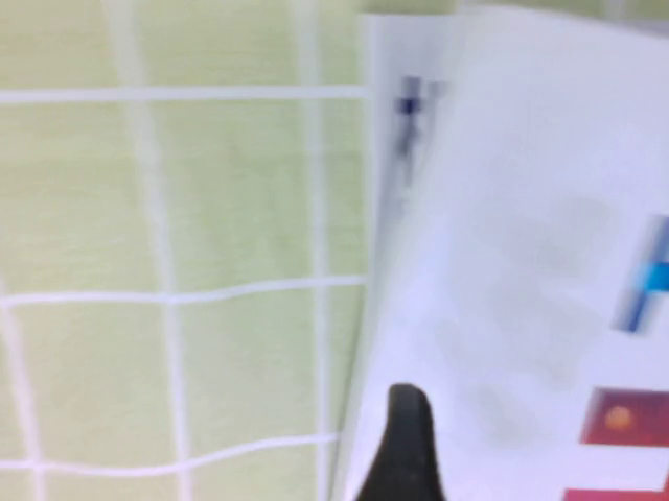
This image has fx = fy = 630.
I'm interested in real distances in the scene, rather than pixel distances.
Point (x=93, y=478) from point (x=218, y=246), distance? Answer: 7.9 centimeters
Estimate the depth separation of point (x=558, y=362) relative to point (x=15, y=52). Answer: 3.7 centimeters
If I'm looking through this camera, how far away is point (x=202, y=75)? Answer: 15.8 centimeters
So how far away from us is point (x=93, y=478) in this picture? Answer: 18.6 centimeters
